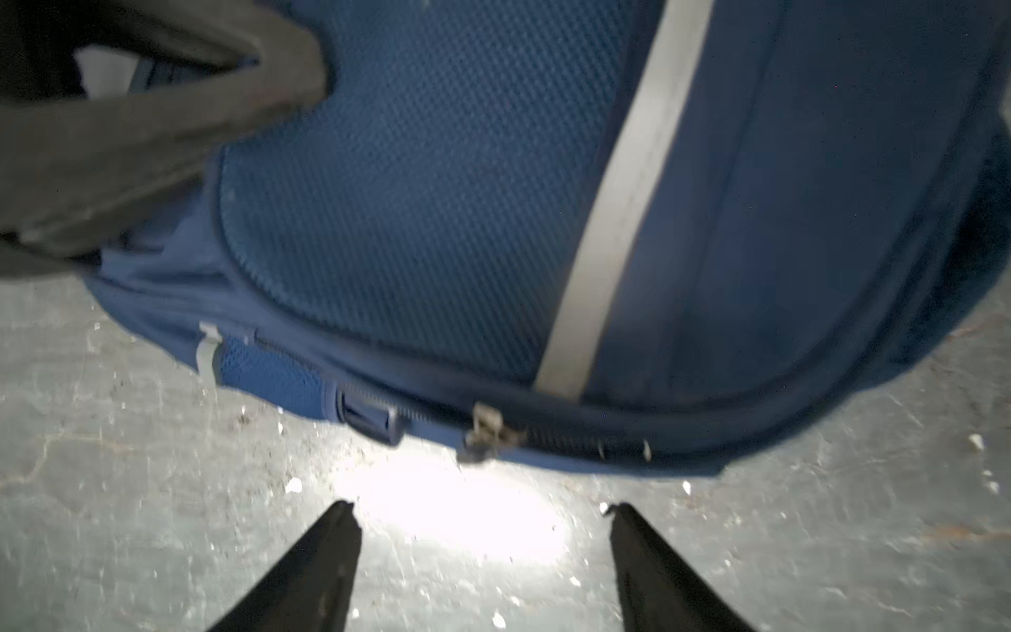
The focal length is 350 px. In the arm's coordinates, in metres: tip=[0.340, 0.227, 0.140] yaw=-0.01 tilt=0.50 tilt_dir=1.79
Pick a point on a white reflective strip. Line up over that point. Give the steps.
White reflective strip: pixel (630, 180)
Where the gripper would land: (518, 407)
Gap right in the picture ≈ 0.031 m
Gap up in the picture ≈ 0.078 m
Picture right, in the arm's axes = (cos(yaw), sin(yaw)) = (cos(-0.01), sin(-0.01)) = (1.000, -0.010)
Picture up, in the arm's axes = (-sin(yaw), cos(yaw)) = (0.010, 1.000)
Move = gap right × picture right + gap up × picture up = 0.031 × (1.000, -0.010) + 0.078 × (0.010, 1.000) = (0.032, 0.078) m
New position = tip + move = (0.340, 0.227) + (0.032, 0.078) = (0.372, 0.305) m
Distance to move = √(0.032² + 0.078²) = 0.084 m
Lined up before moving (within 0.02 m)? 0.084 ≥ 0.02, so no
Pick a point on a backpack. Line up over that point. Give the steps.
Backpack: pixel (788, 238)
Where the gripper would land: (518, 407)
Gap right in the picture ≈ 0.069 m
Gap up in the picture ≈ 0.068 m
Picture right, in the arm's axes = (cos(yaw), sin(yaw)) = (cos(-0.01), sin(-0.01)) = (1.000, -0.010)
Picture up, in the arm's axes = (-sin(yaw), cos(yaw)) = (0.010, 1.000)
Move = gap right × picture right + gap up × picture up = 0.069 × (1.000, -0.010) + 0.068 × (0.010, 1.000) = (0.070, 0.067) m
New position = tip + move = (0.340, 0.227) + (0.070, 0.067) = (0.410, 0.294) m
Distance to move = √(0.070² + 0.067²) = 0.097 m
Lined up before moving (within 0.02 m)? 0.097 ≥ 0.02, so no
